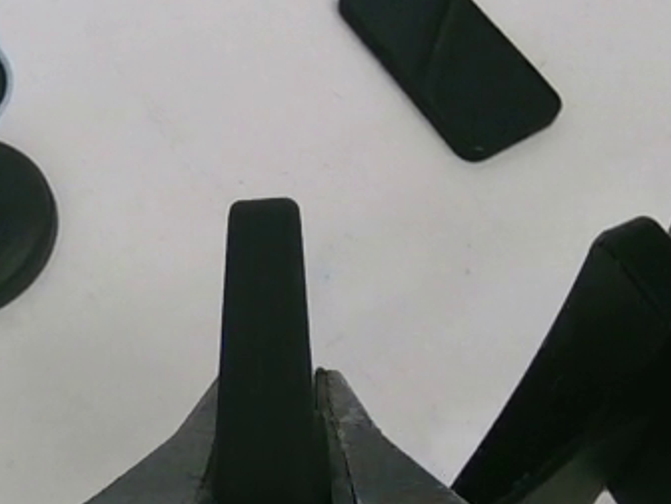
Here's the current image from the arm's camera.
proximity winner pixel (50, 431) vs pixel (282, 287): pixel (282, 287)
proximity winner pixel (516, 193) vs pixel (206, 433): pixel (206, 433)
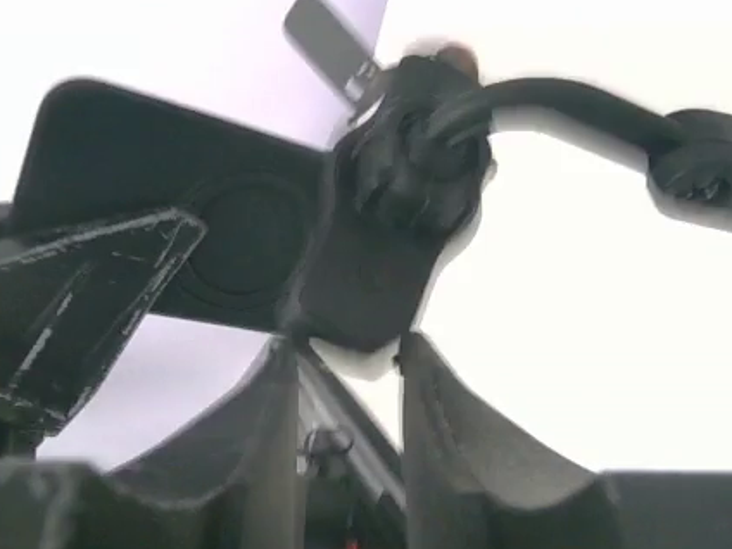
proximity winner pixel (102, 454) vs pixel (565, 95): pixel (565, 95)
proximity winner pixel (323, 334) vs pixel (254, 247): pixel (323, 334)
